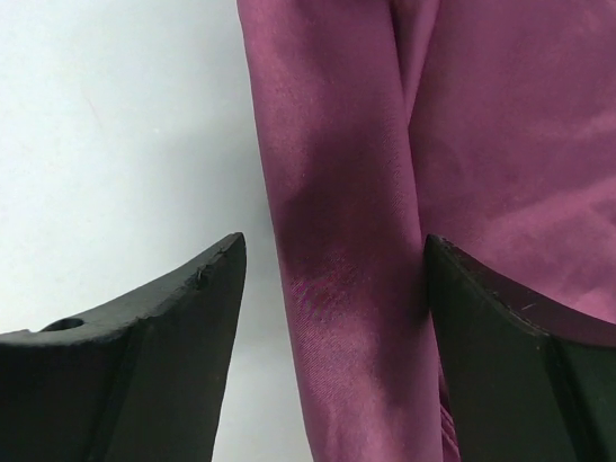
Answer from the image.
Relative to where the hand is now, is the napkin at 535,147 left or right?
Right.

Tell me how much farther the gripper must advance to line up with the napkin at 535,147. [centimetres]
4 centimetres.

